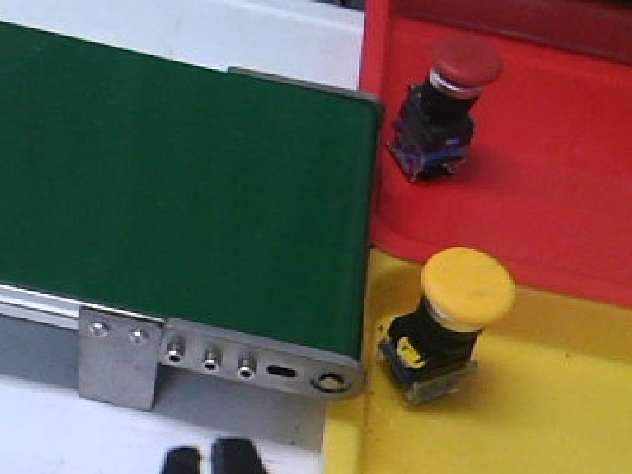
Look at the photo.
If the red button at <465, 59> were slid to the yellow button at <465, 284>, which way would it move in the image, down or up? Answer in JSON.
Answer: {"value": "down"}
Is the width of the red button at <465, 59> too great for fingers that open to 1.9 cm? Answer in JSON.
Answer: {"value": true}
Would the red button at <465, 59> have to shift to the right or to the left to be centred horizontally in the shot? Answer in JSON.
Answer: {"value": "left"}
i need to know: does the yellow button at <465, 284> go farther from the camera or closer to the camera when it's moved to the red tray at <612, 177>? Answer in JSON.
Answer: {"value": "farther"}
